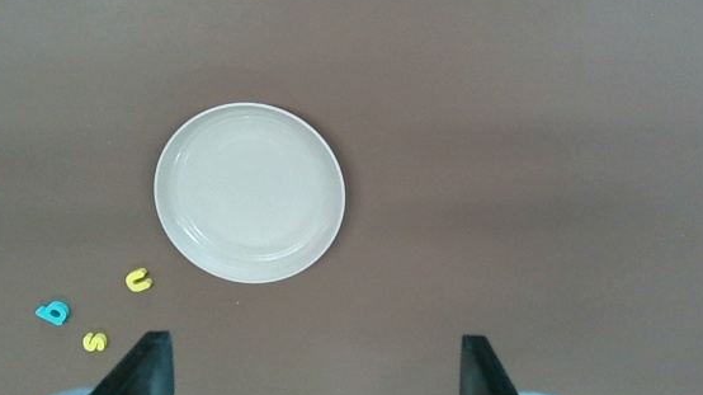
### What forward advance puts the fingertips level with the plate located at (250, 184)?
0.368 m

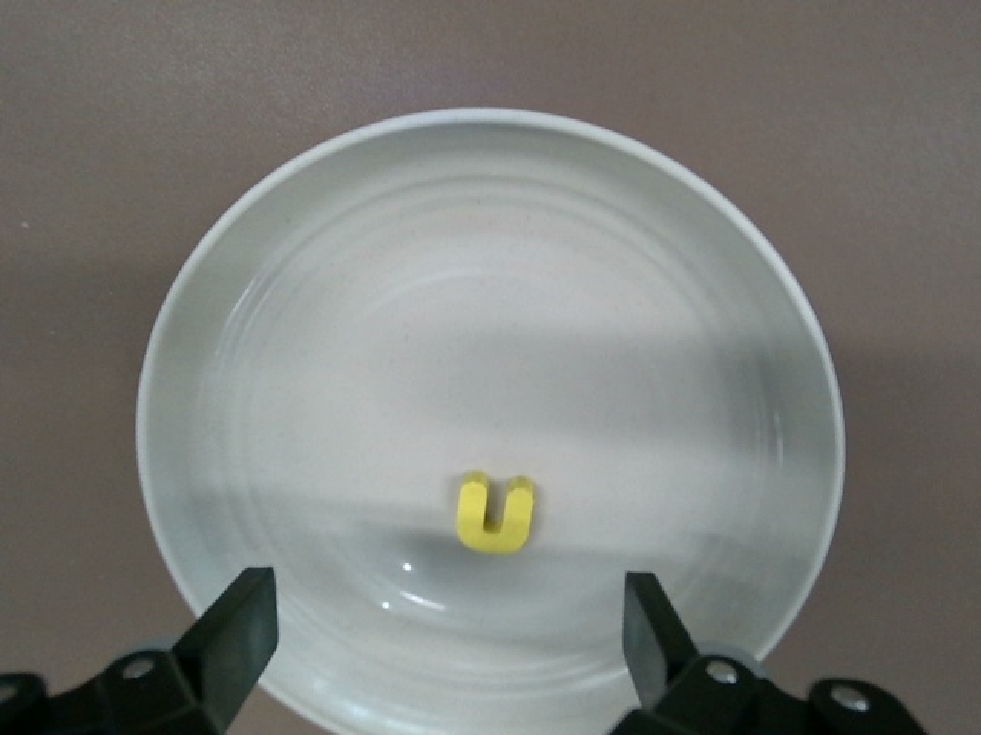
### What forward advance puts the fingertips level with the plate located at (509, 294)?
0.019 m

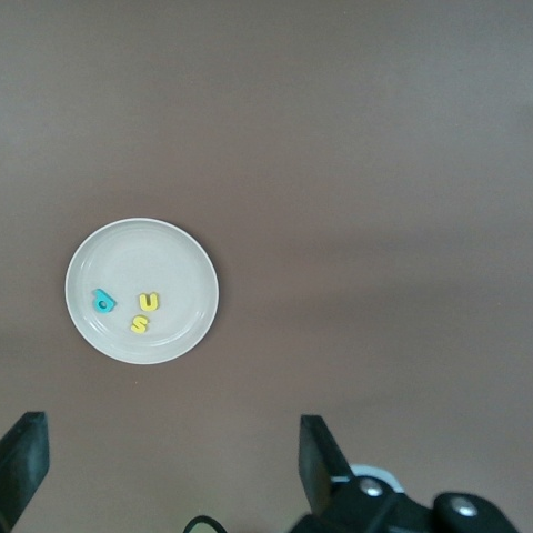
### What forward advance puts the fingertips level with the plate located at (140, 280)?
0.412 m

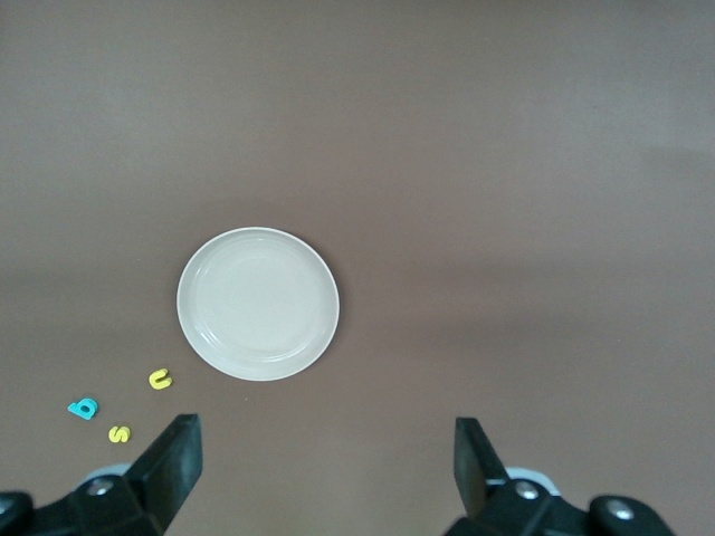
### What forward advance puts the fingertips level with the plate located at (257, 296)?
0.388 m

